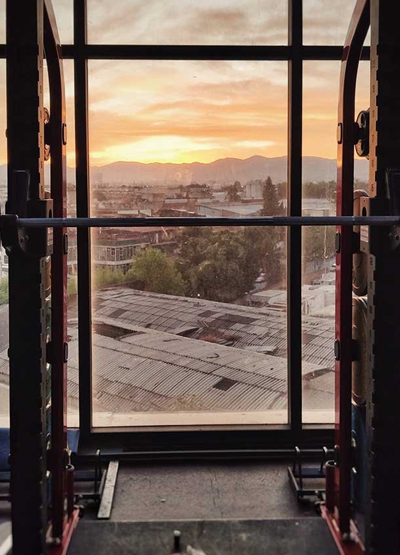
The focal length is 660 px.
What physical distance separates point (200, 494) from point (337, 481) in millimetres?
774

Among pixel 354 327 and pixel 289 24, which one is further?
pixel 289 24

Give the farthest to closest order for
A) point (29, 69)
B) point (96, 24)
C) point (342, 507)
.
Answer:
1. point (96, 24)
2. point (342, 507)
3. point (29, 69)

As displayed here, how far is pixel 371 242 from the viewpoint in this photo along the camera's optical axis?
6.82 feet

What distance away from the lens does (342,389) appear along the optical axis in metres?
2.60

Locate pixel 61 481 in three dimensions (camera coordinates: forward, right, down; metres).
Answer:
(2.63, -0.56, 0.82)

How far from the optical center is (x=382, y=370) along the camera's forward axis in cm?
206

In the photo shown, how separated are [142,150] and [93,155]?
0.91 ft

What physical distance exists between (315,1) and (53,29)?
1729 mm

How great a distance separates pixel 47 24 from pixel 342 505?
2.16m

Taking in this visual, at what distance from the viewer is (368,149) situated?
95.7 inches

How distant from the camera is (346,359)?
2587mm

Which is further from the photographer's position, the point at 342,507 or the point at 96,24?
the point at 96,24

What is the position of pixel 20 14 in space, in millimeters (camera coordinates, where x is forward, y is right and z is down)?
(2020, -548, -803)

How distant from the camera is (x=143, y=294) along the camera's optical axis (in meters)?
3.77

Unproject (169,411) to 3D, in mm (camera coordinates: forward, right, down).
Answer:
(3757, -177, 771)

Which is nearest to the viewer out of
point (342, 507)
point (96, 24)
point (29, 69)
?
point (29, 69)

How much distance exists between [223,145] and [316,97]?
583 millimetres

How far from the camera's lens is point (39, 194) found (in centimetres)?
213

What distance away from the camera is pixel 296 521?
2646 mm

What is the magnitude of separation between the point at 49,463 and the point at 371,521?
1300 mm

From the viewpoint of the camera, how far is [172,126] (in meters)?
3.70
